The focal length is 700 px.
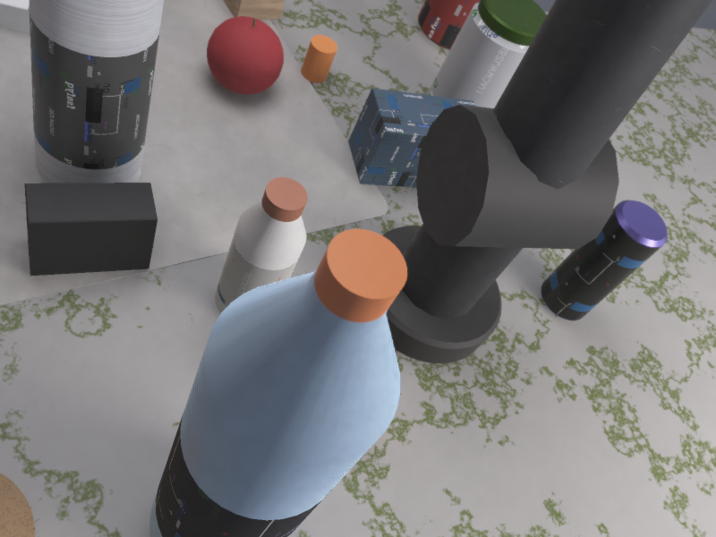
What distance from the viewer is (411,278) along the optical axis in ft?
1.945

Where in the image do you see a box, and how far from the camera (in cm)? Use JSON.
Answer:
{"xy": [89, 226], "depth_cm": 50.8}

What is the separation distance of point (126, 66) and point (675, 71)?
91.6 cm

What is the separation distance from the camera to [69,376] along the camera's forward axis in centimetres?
50.3

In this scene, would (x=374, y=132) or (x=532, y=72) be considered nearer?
(x=532, y=72)

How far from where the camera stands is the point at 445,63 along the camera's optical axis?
2.545 ft

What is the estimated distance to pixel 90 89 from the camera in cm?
49.8

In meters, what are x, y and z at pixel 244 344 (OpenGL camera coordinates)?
(-0.045, -0.030, -0.274)

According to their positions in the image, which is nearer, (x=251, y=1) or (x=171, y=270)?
(x=171, y=270)

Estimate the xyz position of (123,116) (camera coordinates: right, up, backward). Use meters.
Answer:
(-0.179, 0.116, -0.533)

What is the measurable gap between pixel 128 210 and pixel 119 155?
0.070 metres

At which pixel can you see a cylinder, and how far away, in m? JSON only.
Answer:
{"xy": [319, 58], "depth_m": 0.759}

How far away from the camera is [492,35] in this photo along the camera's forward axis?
0.708m

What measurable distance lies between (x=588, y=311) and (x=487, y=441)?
19.0cm

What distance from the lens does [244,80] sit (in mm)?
693

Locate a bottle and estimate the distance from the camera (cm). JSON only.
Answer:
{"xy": [265, 242], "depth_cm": 49.5}

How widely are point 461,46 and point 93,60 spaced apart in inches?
15.90

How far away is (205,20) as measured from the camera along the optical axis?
2.574 ft

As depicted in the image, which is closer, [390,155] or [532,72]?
[532,72]

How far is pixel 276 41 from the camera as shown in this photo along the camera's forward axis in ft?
2.293
